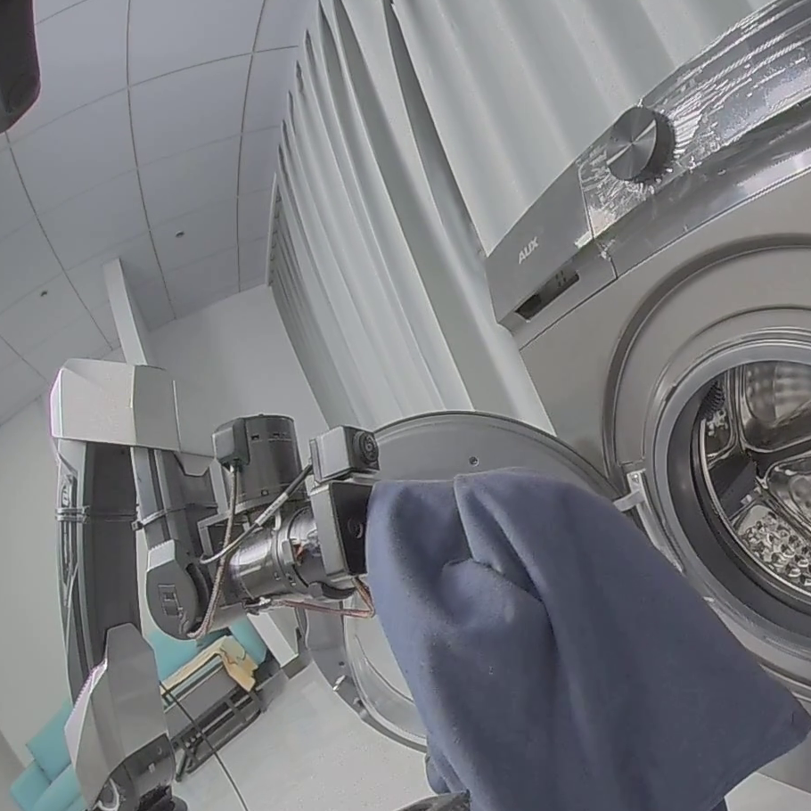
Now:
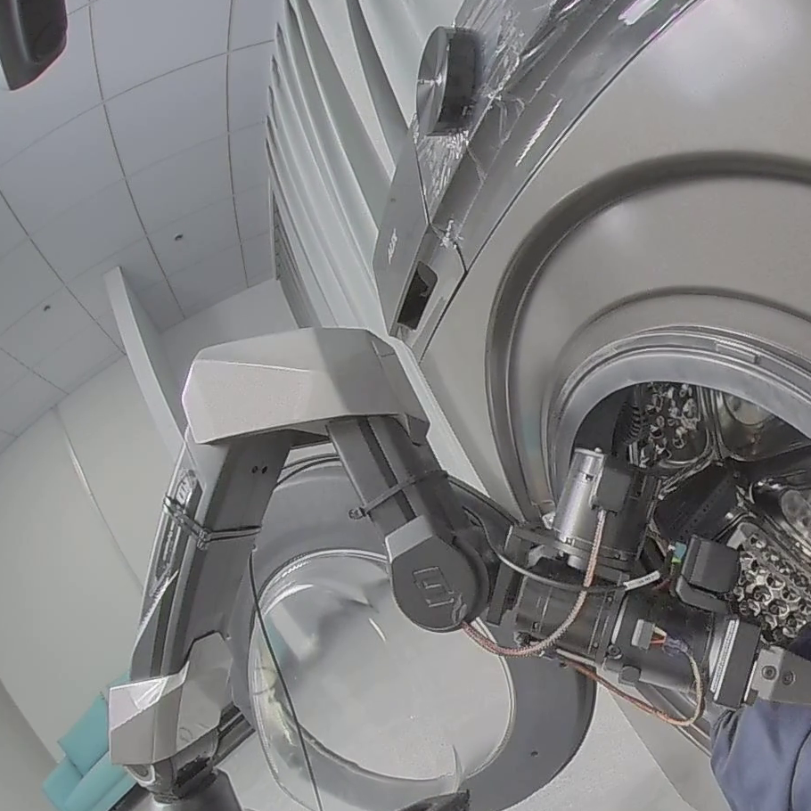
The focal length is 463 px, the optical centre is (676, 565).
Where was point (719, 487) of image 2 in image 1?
[744, 471]
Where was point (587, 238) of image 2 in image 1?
[729, 269]
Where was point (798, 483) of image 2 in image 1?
[804, 470]
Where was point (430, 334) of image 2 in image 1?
[551, 322]
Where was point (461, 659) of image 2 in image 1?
hidden
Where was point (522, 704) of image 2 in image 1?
hidden
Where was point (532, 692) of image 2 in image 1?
hidden
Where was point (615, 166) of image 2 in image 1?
[769, 232]
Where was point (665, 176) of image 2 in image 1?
[799, 243]
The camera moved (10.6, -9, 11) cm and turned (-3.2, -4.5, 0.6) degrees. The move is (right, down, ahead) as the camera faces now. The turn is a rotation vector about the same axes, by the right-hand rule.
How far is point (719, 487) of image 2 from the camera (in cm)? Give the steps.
Match in image 1: (744, 471)
Lens distortion: small
Without the rotation = (744, 471) rotated by (3.2, 4.5, -0.6) degrees = (782, 441)
Shift in x = 782 - 719 = 63 px
Pixels from centre = 782 - 676 = 106 px
Depth = (focal length · move right - pixels from centre · move ahead) / shift = (463 · 10.6 - 106 · 11) / 63 = (4907.8 - 1166) / 63 = 3741.8 / 63 = 59.4 cm
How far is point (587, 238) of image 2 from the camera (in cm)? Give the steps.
Match in image 1: (729, 269)
Lens distortion: too large to triangulate
Depth ≈ 18.5 cm
